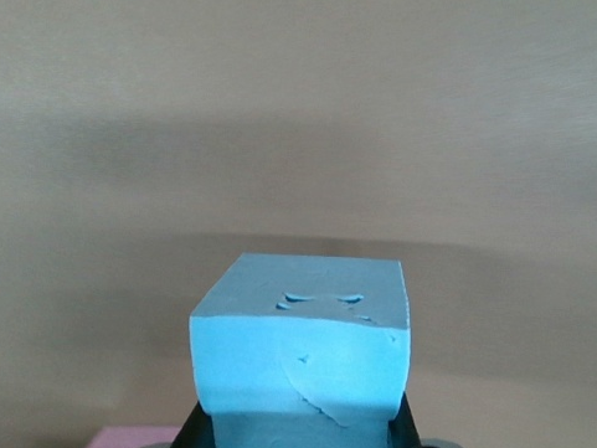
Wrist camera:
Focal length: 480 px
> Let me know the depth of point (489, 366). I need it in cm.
23.5 centimetres
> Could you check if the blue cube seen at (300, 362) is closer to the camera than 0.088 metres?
no
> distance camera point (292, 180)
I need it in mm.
231 millimetres
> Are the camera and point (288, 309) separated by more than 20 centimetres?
no
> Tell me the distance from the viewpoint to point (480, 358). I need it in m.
0.235 metres
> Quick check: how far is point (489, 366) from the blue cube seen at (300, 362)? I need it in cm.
14.8 centimetres
